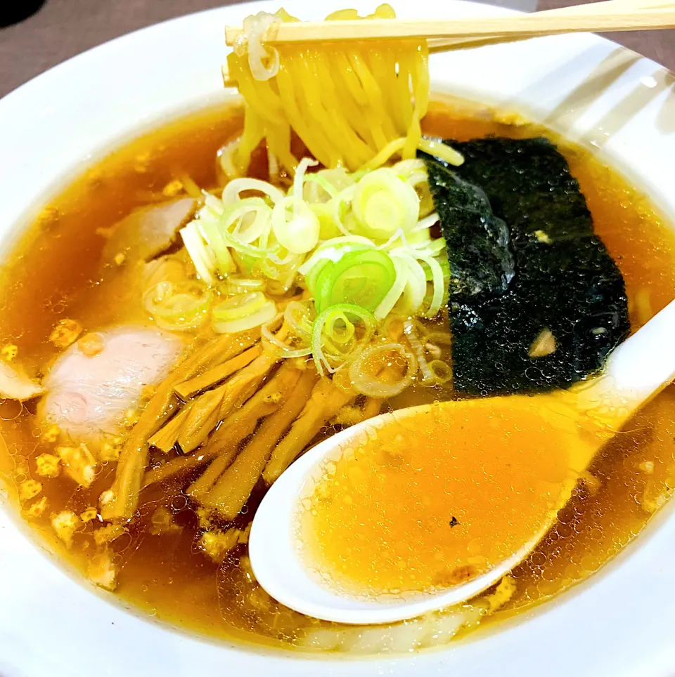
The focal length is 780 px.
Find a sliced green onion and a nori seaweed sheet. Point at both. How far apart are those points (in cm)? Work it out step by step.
Sliced green onion: pixel (355, 280), depth ≈ 18.8 cm
Nori seaweed sheet: pixel (524, 268), depth ≈ 19.8 cm
Gap across the image ≈ 4.3 cm
Depth gap = 19.8 - 18.8 = 1.0 cm
Straight-line distance = √(gap across the image² + depth gap²) = √(4.3² + 1.0²) = 4.4 cm
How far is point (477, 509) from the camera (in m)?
0.17
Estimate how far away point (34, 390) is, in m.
0.18
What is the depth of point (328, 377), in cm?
18.6
